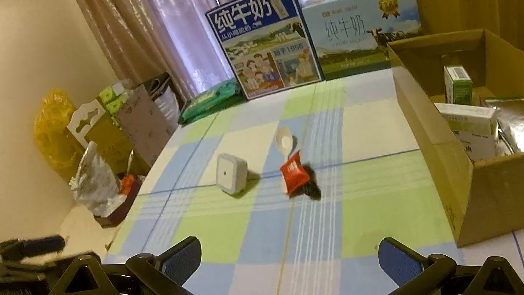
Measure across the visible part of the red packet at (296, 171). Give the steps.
Actual span ~ 3.6 cm
Edges: (283, 177), (304, 169)
Span in the image = sqrt((304 - 283)**2 + (177 - 169)**2) = 22 px
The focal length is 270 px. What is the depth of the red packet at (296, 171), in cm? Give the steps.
Depth = focal length * actual span / span in the image = 270 * 3.6 / 22 = 44.2 cm
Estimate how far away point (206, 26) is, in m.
1.438
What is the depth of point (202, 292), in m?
0.341
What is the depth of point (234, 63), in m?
0.666
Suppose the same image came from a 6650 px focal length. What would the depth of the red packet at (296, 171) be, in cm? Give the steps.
Depth = focal length * actual span / span in the image = 6650 * 3.6 / 22 = 1088.2 cm
